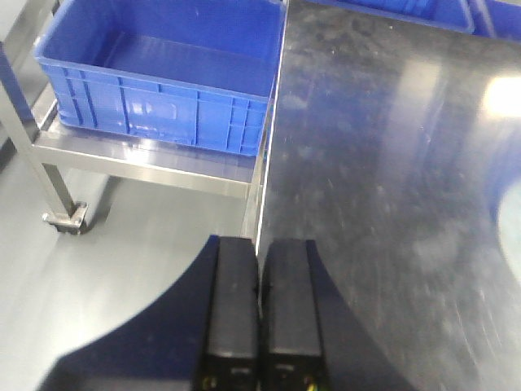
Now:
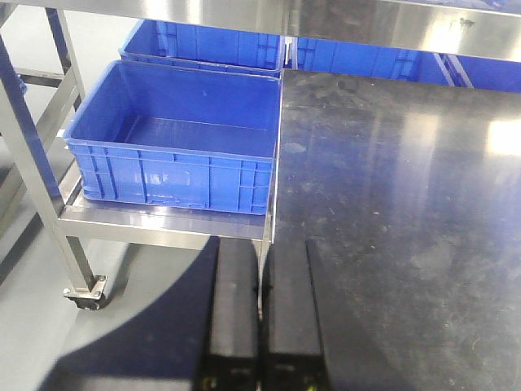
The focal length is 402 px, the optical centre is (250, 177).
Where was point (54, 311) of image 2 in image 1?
[34, 233]
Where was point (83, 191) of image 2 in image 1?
[59, 116]
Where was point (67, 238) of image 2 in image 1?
[44, 165]
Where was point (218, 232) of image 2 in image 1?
[205, 172]
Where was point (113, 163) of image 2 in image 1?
[91, 88]
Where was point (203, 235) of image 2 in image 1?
[189, 174]
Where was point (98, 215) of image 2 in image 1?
[77, 144]
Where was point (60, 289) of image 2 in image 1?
[39, 213]
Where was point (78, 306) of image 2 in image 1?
[58, 231]
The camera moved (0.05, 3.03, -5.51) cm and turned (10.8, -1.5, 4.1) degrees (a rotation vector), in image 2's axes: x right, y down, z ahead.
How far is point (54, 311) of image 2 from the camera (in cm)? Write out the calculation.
In image 1: (34, 233)
Lens distortion: small
With the camera's turn undone = (34, 233) rotated by (-10.8, 1.5, -4.1) degrees = (45, 328)
Parallax in y = 328 - 311 = 17 px
Pixels from centre = 328 - 177 = 151 px
Depth = (focal length · move down - pixels from centre · move ahead) / parallax = (402 · 3.03 - 151 · (-5.51)) / 17 = (1218.06 - (-832.01)) / 17 = 2050.07 / 17 = 120.6 cm
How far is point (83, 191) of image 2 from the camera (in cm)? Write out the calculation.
In image 1: (59, 116)
Lens distortion: small
With the camera's turn undone = (59, 116) rotated by (-10.8, 1.5, -4.1) degrees = (72, 206)
Parallax in y = 206 - 191 = 15 px
Pixels from centre = 206 - 177 = 29 px
Depth = (focal length · move down - pixels from centre · move ahead) / parallax = (402 · 3.03 - 29 · (-5.51)) / 15 = (1218.06 - (-159.79)) / 15 = 1377.85 / 15 = 91.9 cm
